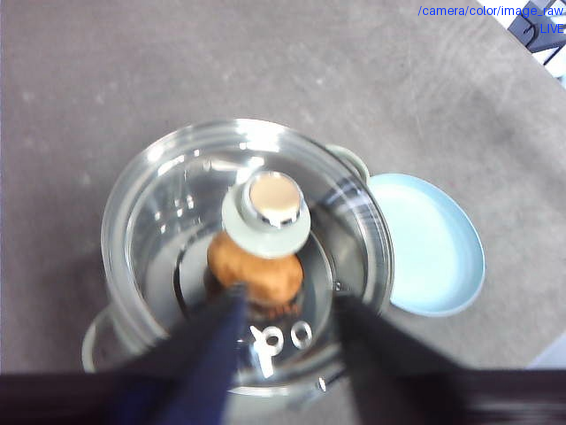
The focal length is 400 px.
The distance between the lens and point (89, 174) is 47.4 centimeters.
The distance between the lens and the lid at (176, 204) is 36.9 centimeters.
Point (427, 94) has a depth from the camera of 72.6 centimeters.
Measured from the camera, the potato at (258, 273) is 33.8 centimeters away.
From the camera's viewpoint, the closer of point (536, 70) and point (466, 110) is point (466, 110).
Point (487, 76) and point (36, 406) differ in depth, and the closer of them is point (36, 406).
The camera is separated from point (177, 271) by 40.4 centimeters.
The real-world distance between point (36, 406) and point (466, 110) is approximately 79.5 centimeters.
